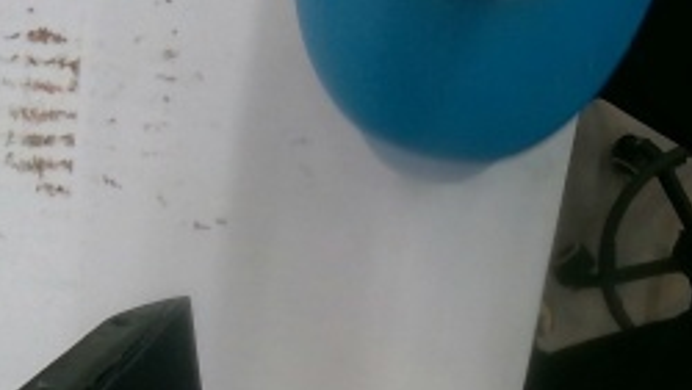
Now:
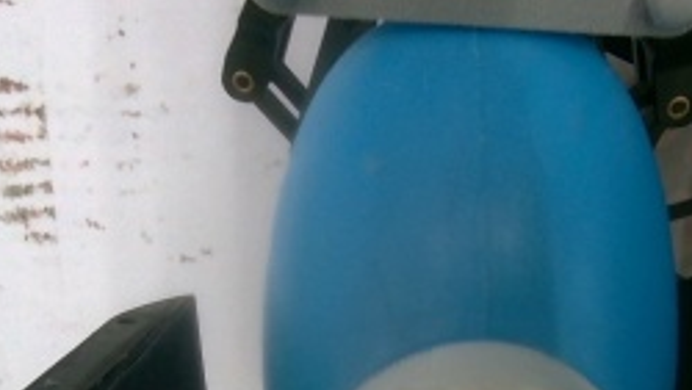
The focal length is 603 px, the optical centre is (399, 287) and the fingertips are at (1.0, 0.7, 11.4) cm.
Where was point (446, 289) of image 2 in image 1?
[597, 16]
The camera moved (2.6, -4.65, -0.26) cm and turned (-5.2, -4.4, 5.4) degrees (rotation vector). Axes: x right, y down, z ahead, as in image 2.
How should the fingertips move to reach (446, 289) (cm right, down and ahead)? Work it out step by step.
Same point in image 1: (597, 16)
Lens distortion: small
Without the rotation = (597, 16) rotated by (5.2, 4.4, -5.4) degrees = (629, -83)
Parallax in y = -83 − 289 = -372 px
Pixels from centre = -83 − 287 = -370 px
Depth = (focal length × move down − pixels from centre × move ahead) / parallax = (603 × (-4.65) − (-370) × (-0.26)) / (-372) = (-2803.95 − 96.2) / (-372) = -2900.15 / (-372) = 7.8 cm
Right of the camera = (x − centre x) × depth / focal length = (446 − 399) × 7.8 / 603 = 0.6 cm
Down from the camera = (y − centre y) × depth / focal length = (289 − 287) × 7.8 / 603 = 0.0 cm
From the fingertips = (right, down, depth) − fingertips = (0.6, 0.0, 7.8) − (1.0, 0.7, 11.4) = (-0.4, -0.7, -3.6) cm
Between the fingers? maybe
